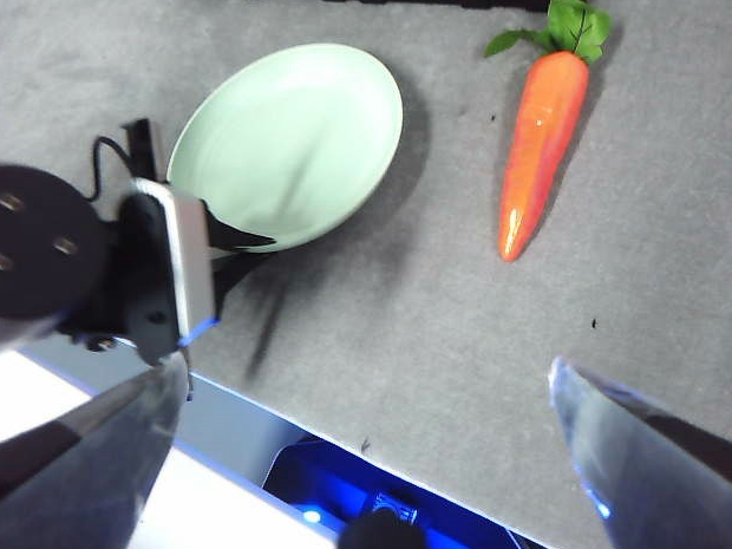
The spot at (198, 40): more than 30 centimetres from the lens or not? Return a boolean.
True
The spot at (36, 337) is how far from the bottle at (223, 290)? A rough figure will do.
Not in this picture.
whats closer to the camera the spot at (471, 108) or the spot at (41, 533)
The spot at (41, 533).
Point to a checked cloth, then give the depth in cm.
Not in view.
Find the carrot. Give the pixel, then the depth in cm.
(541, 154), 34 centimetres
